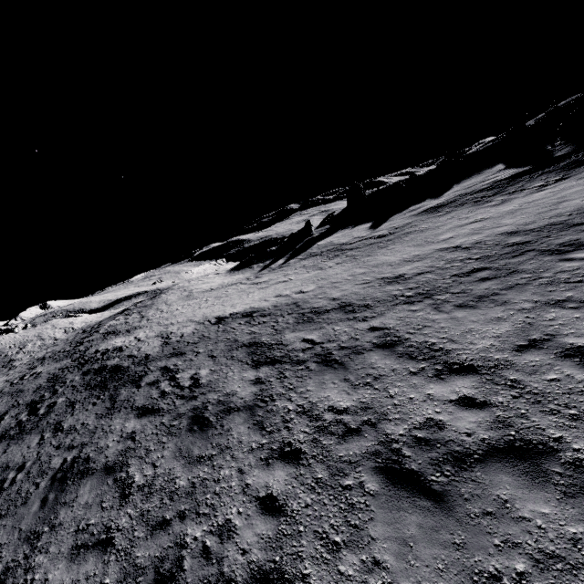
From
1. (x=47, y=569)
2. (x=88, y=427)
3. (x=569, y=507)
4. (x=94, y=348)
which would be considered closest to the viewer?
(x=569, y=507)

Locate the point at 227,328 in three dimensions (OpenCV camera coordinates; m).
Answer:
(-3.27, 1.88, 14.83)

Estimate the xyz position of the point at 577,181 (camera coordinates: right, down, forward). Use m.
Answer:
(15.70, -6.10, 16.08)

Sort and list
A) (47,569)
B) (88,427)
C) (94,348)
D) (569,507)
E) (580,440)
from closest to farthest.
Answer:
(569,507) < (580,440) < (47,569) < (88,427) < (94,348)

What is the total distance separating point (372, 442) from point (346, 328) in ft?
16.4

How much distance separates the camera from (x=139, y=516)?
20.1 feet

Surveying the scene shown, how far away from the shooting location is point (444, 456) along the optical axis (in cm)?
474

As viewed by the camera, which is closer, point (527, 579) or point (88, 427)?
point (527, 579)

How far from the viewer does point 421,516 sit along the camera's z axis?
4.14 meters

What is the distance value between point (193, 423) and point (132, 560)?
325 cm

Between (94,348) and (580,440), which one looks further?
(94,348)

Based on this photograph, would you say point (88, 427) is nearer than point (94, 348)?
Yes

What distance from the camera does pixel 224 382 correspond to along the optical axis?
9812 millimetres

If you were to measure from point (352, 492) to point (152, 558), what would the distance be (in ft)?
12.3

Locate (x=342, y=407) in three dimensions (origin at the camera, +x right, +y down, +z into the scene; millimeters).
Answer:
(1169, 2664, 6738)

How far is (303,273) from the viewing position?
72.3ft

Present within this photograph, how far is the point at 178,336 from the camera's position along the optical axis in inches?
645

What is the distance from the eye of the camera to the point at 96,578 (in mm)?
5230

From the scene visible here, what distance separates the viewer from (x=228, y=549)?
4789mm

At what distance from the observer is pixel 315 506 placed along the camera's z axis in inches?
193

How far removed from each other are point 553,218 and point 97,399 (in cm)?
2061

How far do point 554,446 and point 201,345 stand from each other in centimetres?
1266

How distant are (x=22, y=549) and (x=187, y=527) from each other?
431cm
